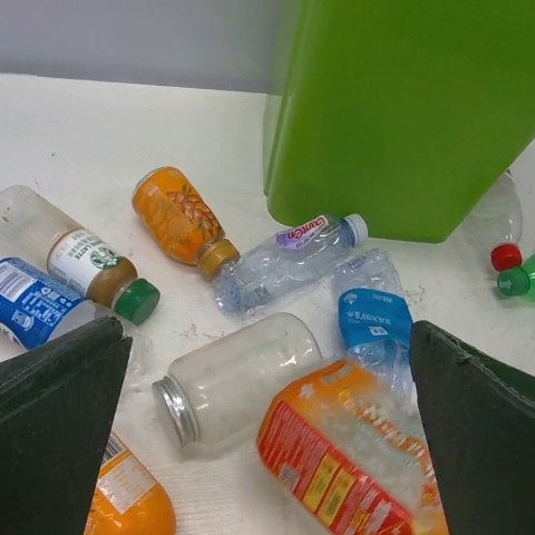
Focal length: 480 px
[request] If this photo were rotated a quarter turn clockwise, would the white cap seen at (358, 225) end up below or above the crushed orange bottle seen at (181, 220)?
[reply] Below.
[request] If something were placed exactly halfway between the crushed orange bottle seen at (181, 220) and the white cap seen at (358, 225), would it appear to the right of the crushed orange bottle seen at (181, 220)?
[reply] Yes.
